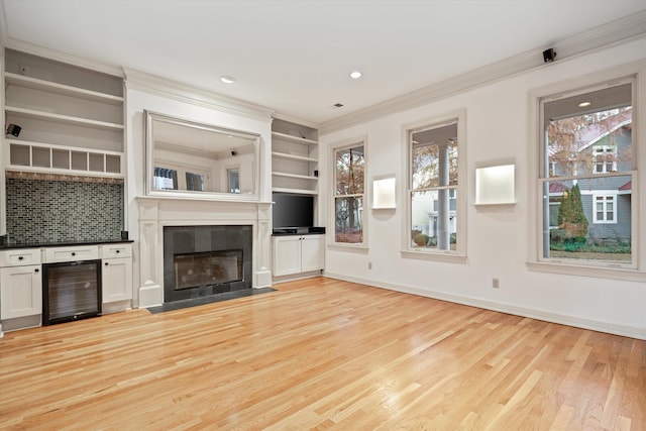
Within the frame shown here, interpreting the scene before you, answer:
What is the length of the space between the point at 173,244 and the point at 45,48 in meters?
2.60

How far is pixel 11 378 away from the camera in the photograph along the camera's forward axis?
2.32m

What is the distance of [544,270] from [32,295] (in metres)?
5.44

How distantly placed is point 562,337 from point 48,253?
205 inches

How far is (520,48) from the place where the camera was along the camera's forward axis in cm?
361

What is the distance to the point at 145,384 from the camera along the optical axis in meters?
2.23

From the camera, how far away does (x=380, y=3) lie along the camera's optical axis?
2838 millimetres

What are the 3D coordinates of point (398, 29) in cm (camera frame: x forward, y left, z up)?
(323, -74, 183)

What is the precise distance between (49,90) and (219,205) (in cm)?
234

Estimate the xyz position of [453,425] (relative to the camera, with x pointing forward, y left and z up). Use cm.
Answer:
(178, -71, -114)

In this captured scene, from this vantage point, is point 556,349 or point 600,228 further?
point 600,228

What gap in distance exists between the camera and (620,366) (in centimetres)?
248

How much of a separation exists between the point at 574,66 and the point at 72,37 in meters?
5.27

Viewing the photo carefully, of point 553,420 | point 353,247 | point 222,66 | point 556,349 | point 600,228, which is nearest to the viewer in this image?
point 553,420

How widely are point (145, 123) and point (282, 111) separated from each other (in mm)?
2246

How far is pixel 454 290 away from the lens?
14.5ft

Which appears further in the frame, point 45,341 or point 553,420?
point 45,341

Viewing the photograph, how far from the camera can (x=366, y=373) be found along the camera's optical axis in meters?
2.38

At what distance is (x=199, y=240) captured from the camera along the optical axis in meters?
4.69

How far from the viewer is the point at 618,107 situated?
3.30 m

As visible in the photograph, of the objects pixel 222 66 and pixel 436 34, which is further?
pixel 222 66

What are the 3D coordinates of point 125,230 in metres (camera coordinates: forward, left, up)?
(4.10, 2.47, -0.19)

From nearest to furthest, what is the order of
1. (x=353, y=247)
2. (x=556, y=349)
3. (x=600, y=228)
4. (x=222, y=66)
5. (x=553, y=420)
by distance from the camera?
(x=553, y=420) < (x=556, y=349) < (x=600, y=228) < (x=222, y=66) < (x=353, y=247)
